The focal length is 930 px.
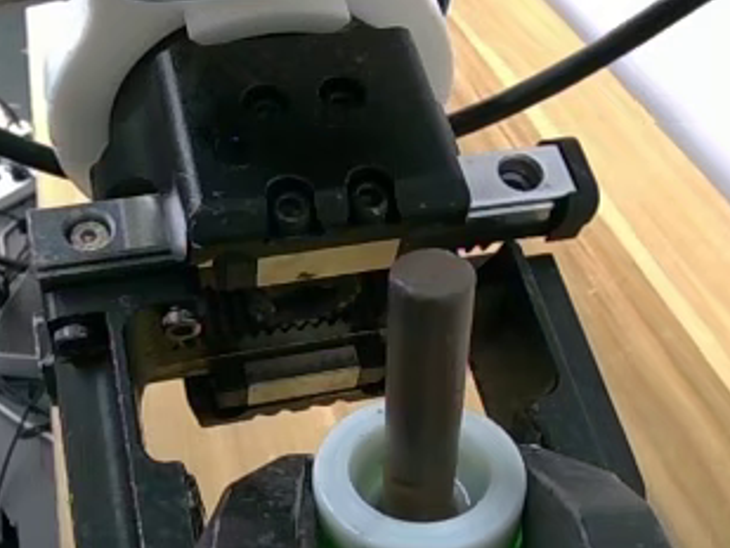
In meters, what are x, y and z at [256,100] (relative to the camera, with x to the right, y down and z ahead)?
(-0.016, -0.024, 0.135)

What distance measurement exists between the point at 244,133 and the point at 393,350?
0.059 meters

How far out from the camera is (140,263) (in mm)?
129

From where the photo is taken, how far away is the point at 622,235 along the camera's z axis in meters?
0.389

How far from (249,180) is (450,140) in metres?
0.031

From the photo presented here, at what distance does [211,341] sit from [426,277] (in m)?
0.072

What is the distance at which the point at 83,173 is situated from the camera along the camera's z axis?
16.4 centimetres

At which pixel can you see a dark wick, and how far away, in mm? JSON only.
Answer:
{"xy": [428, 374], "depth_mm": 79}

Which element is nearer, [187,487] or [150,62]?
[187,487]

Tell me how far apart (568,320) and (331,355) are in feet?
0.127

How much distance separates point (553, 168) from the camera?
14.5cm

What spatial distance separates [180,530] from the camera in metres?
0.112

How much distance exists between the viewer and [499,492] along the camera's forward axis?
0.282 feet

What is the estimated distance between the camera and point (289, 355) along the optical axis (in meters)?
0.149

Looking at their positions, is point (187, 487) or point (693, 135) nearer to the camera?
point (187, 487)

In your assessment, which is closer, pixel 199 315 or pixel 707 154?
pixel 199 315

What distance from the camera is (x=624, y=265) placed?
375 mm

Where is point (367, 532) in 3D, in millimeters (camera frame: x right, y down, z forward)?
(0, 24, 82)

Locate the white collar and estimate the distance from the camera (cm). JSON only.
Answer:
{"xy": [421, 546], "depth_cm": 8.2}
